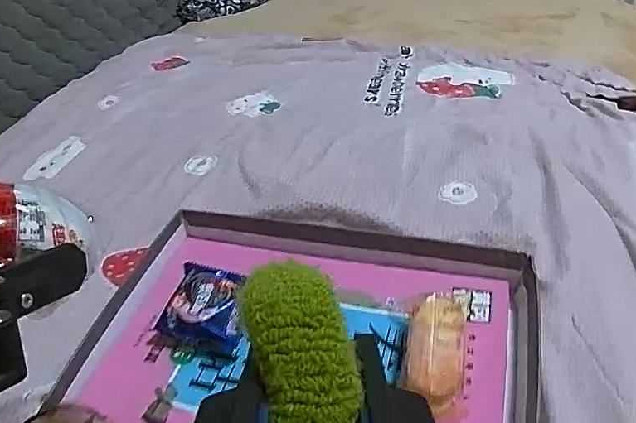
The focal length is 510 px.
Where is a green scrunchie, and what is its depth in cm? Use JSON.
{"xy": [290, 312], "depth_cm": 9.7}
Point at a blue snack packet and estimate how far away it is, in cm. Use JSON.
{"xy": [203, 308], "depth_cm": 35.8}
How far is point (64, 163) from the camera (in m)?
0.573
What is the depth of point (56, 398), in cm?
30.1
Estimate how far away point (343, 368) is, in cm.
9.2
